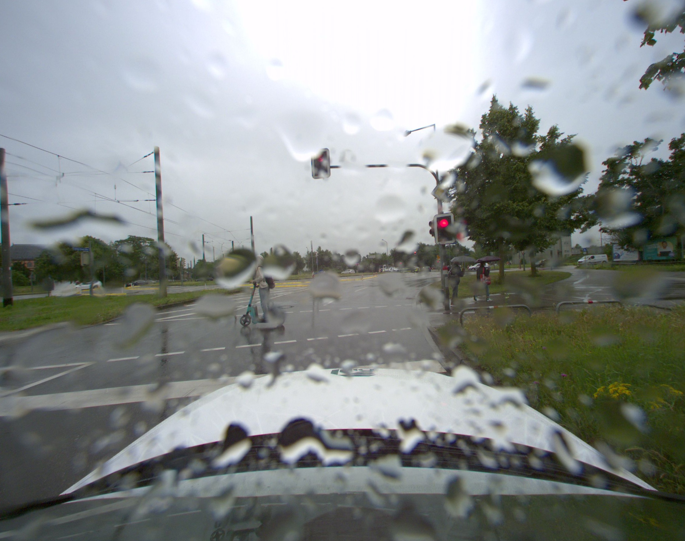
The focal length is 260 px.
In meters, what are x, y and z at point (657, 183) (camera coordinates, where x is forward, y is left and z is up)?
(32.99, -40.63, 11.05)

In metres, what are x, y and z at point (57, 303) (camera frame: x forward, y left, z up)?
(16.49, 17.22, -1.97)

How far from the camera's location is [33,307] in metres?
15.1

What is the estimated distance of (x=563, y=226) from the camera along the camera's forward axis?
20162 millimetres

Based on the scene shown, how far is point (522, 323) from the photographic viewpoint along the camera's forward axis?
17.1 feet

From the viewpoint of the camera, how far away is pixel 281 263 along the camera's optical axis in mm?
7344

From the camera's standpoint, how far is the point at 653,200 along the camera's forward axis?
115ft

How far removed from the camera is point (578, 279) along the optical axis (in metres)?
17.2

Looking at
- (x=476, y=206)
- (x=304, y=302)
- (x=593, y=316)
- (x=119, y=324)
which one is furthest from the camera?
(x=304, y=302)

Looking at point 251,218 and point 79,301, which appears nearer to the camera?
point 79,301

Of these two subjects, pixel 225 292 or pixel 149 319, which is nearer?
pixel 149 319

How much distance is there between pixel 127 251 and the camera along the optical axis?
76.2 m

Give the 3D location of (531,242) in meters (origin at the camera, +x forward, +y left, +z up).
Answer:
(23.67, -17.28, 2.51)

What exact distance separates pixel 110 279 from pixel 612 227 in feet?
372

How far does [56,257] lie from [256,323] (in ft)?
231

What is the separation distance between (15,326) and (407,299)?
1362cm

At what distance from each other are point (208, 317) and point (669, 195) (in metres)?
49.4

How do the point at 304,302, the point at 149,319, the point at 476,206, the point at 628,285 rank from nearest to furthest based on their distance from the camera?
the point at 149,319 < the point at 628,285 < the point at 476,206 < the point at 304,302

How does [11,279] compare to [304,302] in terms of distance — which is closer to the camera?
[304,302]

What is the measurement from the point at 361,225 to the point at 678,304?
4245 cm

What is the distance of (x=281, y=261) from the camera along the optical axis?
7.26 meters

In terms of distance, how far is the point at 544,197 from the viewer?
47.7ft

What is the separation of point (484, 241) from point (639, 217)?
27.1 metres
